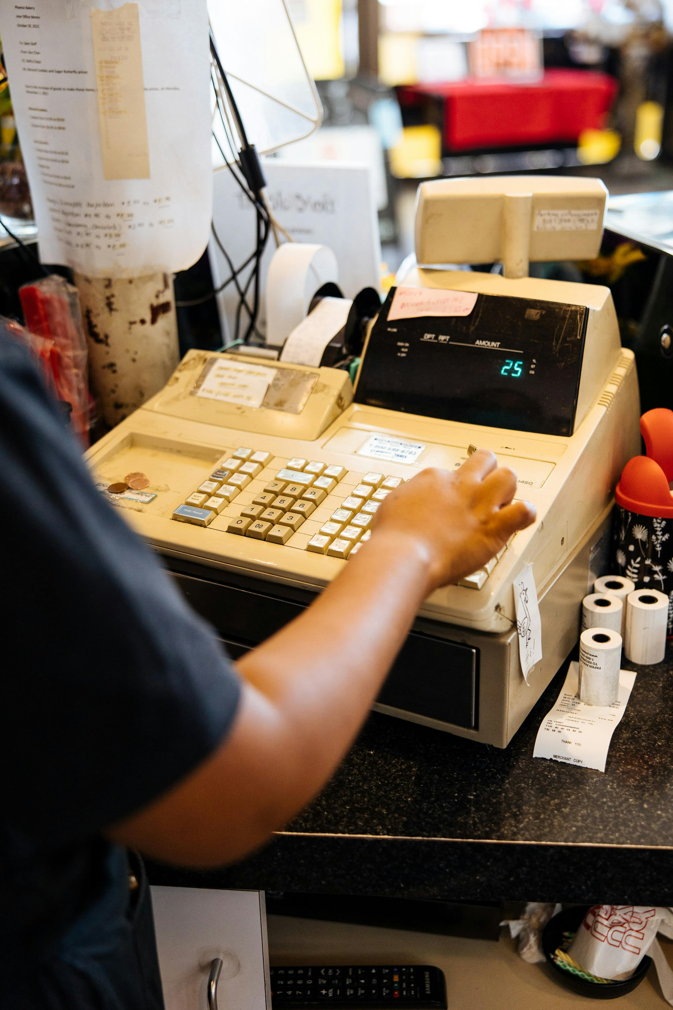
the white paper roll @ column 295, row 286 grasp width - 1.6 inches
nearer of the white paper roll @ column 295, row 286 and the printed receipt @ column 528, row 620 - The printed receipt
measured distance the printed receipt @ column 528, row 620 to the white paper roll @ column 295, row 286 - 14.5 inches
the printed receipt @ column 528, row 620 span - 2.8 inches
the white paper roll @ column 295, row 286 estimated length - 3.4 inches
